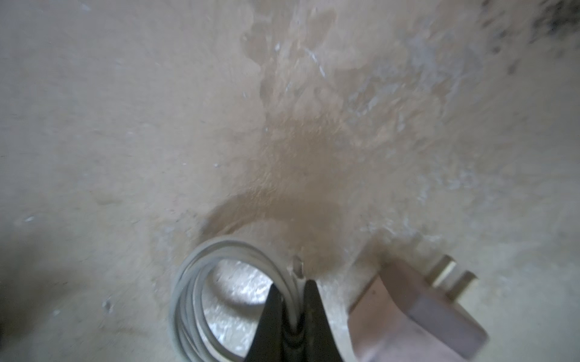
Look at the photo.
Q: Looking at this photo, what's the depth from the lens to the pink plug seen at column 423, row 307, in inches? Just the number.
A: 3.5
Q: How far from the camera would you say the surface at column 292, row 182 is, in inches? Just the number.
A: 4.4
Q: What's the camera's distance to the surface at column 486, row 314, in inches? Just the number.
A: 4.4
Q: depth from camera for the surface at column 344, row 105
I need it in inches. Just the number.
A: 4.2
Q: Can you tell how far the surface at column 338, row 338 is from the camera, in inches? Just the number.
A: 4.7
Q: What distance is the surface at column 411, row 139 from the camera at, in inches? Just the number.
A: 4.1
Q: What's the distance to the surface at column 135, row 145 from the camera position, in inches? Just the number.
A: 4.6
